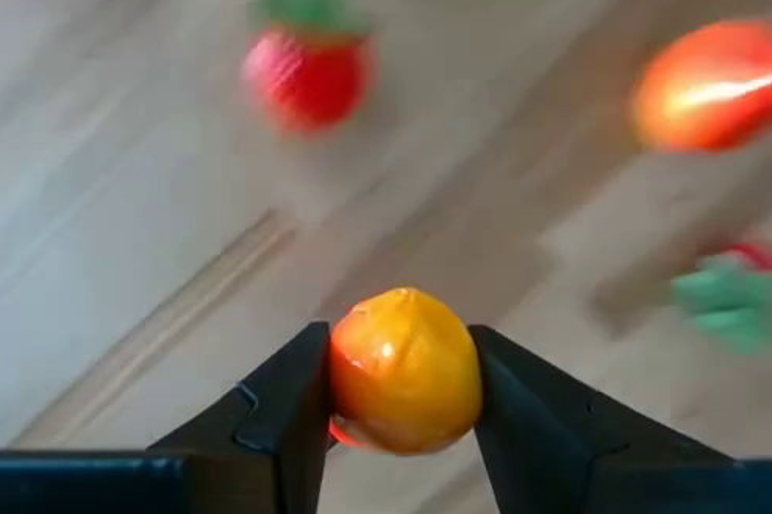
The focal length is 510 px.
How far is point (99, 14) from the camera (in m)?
0.11
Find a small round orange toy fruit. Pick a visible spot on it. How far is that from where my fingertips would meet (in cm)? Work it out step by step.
Where the fingertips would meet: at (395, 353), depth: about 11.0 cm
Small round orange toy fruit: at (407, 372), depth: about 8.8 cm
Ahead = object depth - fingertip depth = 8.8 - 11.0 = -2.2 cm
Right of the fingertips: about 0.0 cm
Down from the fingertips: about 0.0 cm
Total distance = sqrt(ahead^2 + right^2 + down^2) = sqrt((-2.2)^2 + 0.0^2 + 0.0^2) = 2.2 cm
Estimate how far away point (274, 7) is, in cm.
10.8
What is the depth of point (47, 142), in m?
0.12
